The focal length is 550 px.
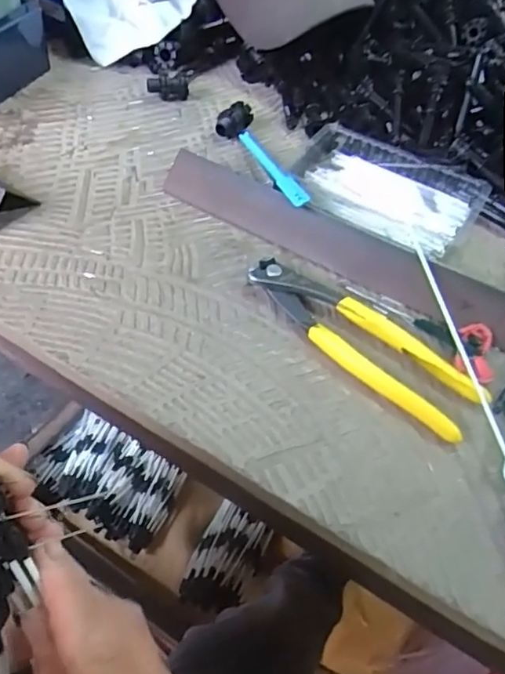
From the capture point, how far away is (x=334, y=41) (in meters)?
0.535

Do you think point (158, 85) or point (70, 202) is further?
point (158, 85)

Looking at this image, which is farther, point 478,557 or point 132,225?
point 132,225

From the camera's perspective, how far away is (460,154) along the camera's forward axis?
1.486 feet

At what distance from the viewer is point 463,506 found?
28.4 centimetres

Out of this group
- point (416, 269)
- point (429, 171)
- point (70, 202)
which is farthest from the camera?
point (429, 171)

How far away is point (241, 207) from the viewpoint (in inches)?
16.46

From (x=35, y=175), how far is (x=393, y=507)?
0.352m

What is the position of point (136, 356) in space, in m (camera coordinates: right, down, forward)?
(-0.068, 0.012, 0.323)

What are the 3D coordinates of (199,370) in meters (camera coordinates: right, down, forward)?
(-0.031, 0.019, 0.323)

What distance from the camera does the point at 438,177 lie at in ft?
1.494

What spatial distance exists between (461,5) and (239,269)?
38.0 centimetres

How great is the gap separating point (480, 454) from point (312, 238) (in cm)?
18.6

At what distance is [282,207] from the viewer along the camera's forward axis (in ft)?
1.345

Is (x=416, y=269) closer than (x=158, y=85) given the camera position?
Yes

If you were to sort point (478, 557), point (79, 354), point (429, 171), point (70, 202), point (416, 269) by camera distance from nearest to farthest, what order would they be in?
point (478, 557)
point (79, 354)
point (416, 269)
point (70, 202)
point (429, 171)

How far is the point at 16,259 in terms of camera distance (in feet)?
1.196

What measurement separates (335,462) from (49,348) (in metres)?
0.174

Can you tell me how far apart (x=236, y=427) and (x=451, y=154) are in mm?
303

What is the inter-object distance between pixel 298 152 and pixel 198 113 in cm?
11.5

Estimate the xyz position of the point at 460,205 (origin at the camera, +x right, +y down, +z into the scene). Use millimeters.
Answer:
(168, -106, 444)

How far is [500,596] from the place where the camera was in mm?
256

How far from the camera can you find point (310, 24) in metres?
0.502
